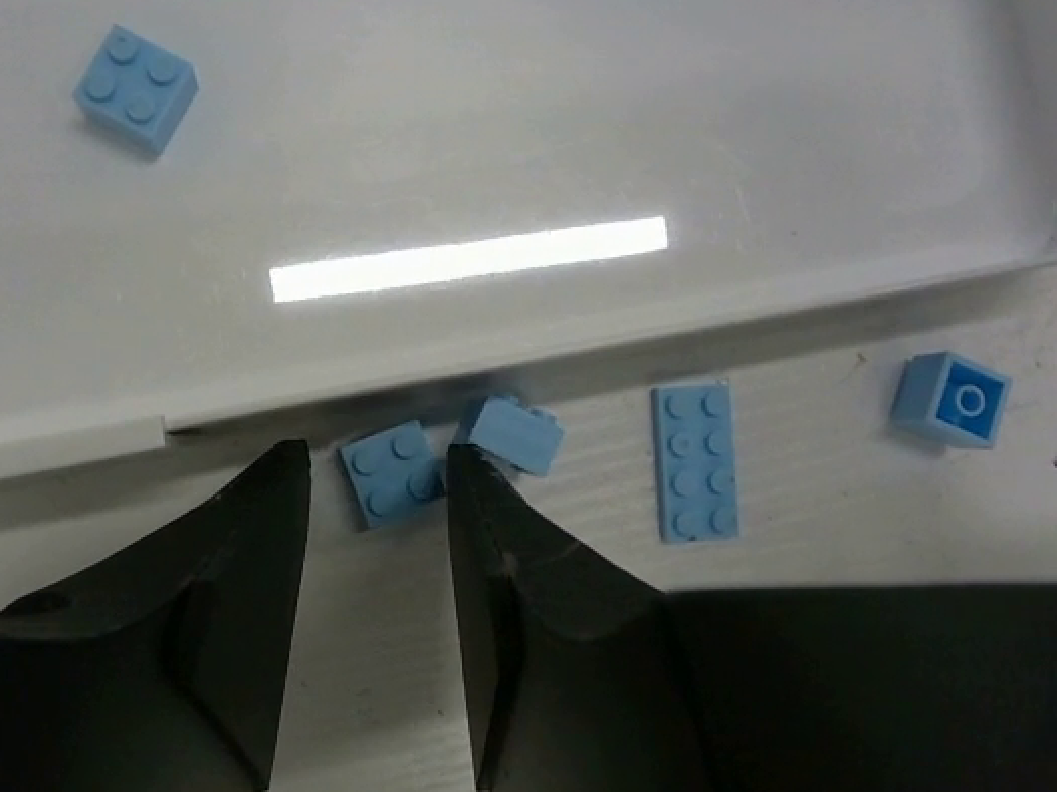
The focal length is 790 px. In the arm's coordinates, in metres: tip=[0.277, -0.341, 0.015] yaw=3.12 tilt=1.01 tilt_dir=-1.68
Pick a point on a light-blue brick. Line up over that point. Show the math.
Light-blue brick: pixel (390, 475)
Going straight down, the gripper lands at: (387, 460)
Error right in the image ≈ 0.001 m
Error up in the image ≈ -0.003 m
Image right, in the arm's axes = (cos(yaw), sin(yaw)) = (cos(3.12), sin(3.12)) = (-1.000, 0.022)
Image up, in the arm's axes = (-sin(yaw), cos(yaw)) = (-0.022, -1.000)
Move = error right × image right + error up × image up = 0.001 × (-1.000, 0.022) + (-0.003) × (-0.022, -1.000) = (-0.001, 0.003) m
New position = tip + move = (0.277, -0.341) + (-0.001, 0.003) = (0.276, -0.338) m
Distance to move = √((-0.001)² + 0.003²) = 0.003 m
Lined up before the move (within 0.02 m)? 0.003 < 0.02, so yes
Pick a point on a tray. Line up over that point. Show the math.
Tray: pixel (374, 141)
Going straight down, the gripper lands at: (387, 460)
Error right in the image ≈ -0.002 m
Error up in the image ≈ 0.063 m
Image right, in the arm's axes = (cos(yaw), sin(yaw)) = (cos(3.12), sin(3.12)) = (-1.000, 0.022)
Image up, in the arm's axes = (-sin(yaw), cos(yaw)) = (-0.022, -1.000)
Move = error right × image right + error up × image up = -0.002 × (-1.000, 0.022) + 0.063 × (-0.022, -1.000) = (0.001, -0.063) m
New position = tip + move = (0.277, -0.341) + (0.001, -0.063) = (0.278, -0.404) m
Distance to move = √(0.001² + (-0.063)²) = 0.063 m
Lined up before the move (within 0.02 m)? 0.063 ≥ 0.02, so no
